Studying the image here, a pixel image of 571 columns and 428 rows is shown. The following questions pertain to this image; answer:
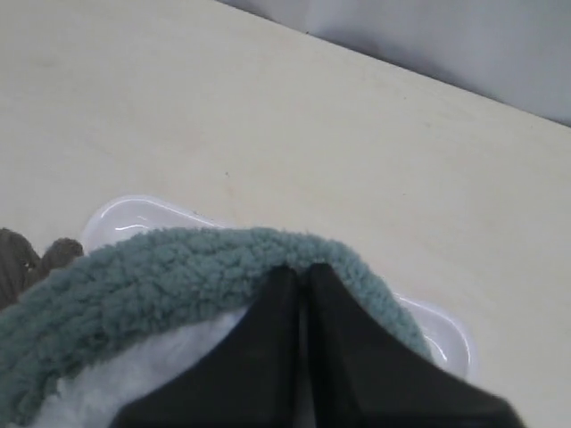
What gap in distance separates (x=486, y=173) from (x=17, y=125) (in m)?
0.360

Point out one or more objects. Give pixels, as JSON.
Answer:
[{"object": "long fuzzy sage-green scarf", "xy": [178, 267]}]

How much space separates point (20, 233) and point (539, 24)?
0.382 m

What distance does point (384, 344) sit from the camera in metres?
0.076

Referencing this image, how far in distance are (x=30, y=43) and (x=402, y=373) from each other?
405 mm

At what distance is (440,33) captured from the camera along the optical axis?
34.8 centimetres

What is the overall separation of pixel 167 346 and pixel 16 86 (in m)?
0.321

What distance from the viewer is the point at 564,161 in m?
0.354

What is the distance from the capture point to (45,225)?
0.303 meters

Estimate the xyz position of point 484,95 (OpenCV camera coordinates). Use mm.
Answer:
(174, -88, 387)

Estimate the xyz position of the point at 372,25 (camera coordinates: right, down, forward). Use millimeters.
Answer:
(73, -142, 367)

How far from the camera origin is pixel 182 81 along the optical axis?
1.183ft

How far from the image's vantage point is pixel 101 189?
316 millimetres

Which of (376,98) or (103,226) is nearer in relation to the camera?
(103,226)

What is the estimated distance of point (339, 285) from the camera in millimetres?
102

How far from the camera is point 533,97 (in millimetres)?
367

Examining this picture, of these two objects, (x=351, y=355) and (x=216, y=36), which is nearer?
(x=351, y=355)

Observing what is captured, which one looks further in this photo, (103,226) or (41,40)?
(41,40)
